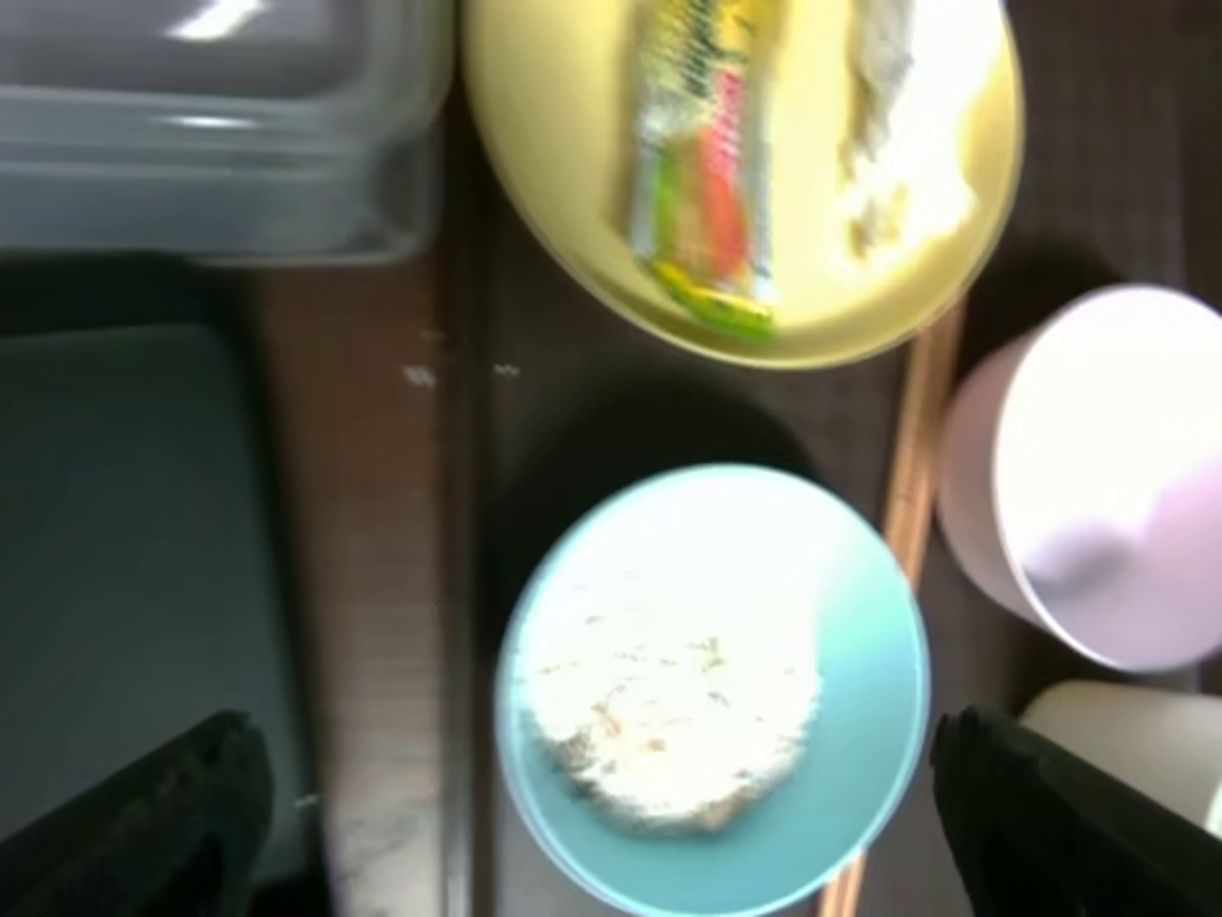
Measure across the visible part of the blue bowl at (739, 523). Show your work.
Real span ≈ 12.1 cm
Edge pixels: (497, 690), (927, 690)
Span in the image = 927 − 497 = 430 px
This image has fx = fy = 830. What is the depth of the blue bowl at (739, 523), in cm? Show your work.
Depth = focal length × real span ÷ span in the image = 830 × 12.1 ÷ 430 = 23.4 cm
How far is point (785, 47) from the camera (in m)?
0.27
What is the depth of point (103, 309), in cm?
21.9
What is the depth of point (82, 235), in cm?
20.9
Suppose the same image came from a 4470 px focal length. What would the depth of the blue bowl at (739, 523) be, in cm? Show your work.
Depth = focal length × real span ÷ span in the image = 4470 × 12.1 ÷ 430 = 125.8 cm
